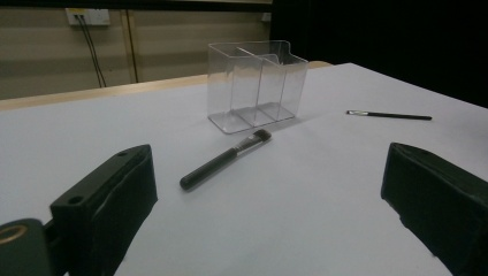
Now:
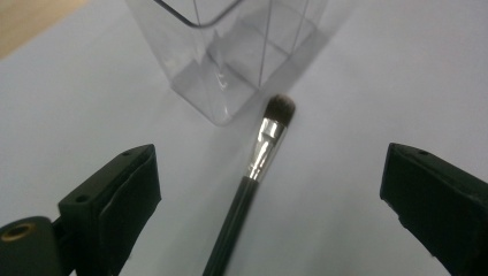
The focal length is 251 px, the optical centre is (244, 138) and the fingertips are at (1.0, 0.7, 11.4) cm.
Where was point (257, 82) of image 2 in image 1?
[252, 123]
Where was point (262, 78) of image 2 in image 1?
[256, 123]
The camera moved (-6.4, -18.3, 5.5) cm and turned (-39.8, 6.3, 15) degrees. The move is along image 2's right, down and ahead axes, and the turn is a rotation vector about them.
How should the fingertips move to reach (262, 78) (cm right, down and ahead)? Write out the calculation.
Match in image 1: (256, 123)
Lens distortion: small
Without the rotation = (256, 123) rotated by (39.8, -6.3, -15) degrees = (191, -95)
Parallax in y = -95 − 78 = -173 px
Pixels from centre = -95 − 138 = -233 px
Depth = (focal length × move down − pixels from centre × move ahead) ÷ parallax = (251 × (-18.3) − (-233) × 5.5) ÷ (-173) = (-4593.3 − (-1281.5)) ÷ (-173) = -3311.8 ÷ (-173) = 19.1 cm
Right of the camera = (x − centre x) × depth ÷ focal length = (262 − 244) × 19.1 ÷ 251 = 1.4 cm
Down from the camera = (y − centre y) × depth ÷ focal length = (78 − 138) × 19.1 ÷ 251 = -4.6 cm
Offset = (right, down, depth) − fingertips = (1.4, -4.6, 19.1) − (1.0, 0.7, 11.4) = (0.4, -5.3, 7.7) cm
Between the fingers? no
